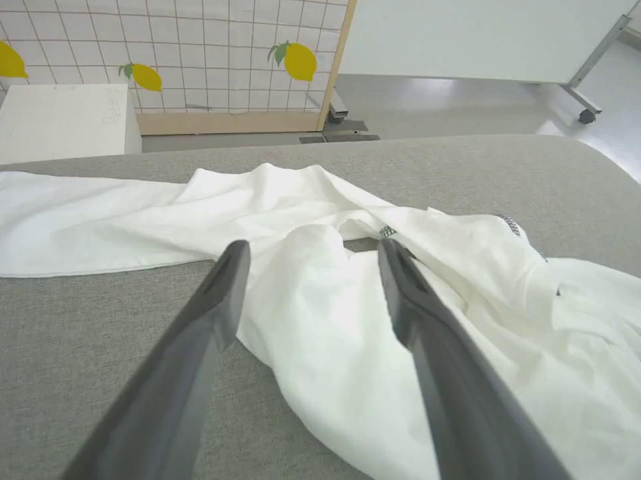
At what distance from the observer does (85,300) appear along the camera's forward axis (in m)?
0.19

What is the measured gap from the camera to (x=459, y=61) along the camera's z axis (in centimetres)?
108.9

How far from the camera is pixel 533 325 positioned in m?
0.20

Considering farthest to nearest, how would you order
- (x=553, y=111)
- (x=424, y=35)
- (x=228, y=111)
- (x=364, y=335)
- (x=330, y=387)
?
1. (x=553, y=111)
2. (x=424, y=35)
3. (x=228, y=111)
4. (x=364, y=335)
5. (x=330, y=387)

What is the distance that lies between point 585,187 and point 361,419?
0.41 m

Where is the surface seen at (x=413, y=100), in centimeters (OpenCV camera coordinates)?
(32.5, -49.2, 114.2)

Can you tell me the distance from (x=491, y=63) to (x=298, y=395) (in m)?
1.34

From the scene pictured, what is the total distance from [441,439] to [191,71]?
0.78 m

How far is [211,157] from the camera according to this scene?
1.001 feet

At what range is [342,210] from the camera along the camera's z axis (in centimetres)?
26.0

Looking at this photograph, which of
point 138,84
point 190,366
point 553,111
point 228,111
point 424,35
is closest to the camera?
point 190,366

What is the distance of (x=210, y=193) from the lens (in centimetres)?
25.4

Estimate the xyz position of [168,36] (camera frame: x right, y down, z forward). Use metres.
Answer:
(-0.294, -0.396, 0.595)

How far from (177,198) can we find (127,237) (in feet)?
0.16

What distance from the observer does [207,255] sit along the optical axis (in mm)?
221

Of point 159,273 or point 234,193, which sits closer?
point 159,273

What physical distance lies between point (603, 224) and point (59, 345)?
1.633ft

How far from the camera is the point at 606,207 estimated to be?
388 mm

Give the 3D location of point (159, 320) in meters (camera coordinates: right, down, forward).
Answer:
(-0.096, 0.048, 0.190)

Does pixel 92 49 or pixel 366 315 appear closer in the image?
pixel 366 315

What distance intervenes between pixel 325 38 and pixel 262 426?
757mm

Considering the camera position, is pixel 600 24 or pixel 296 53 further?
pixel 600 24

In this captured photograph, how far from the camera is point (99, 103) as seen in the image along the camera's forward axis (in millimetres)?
595
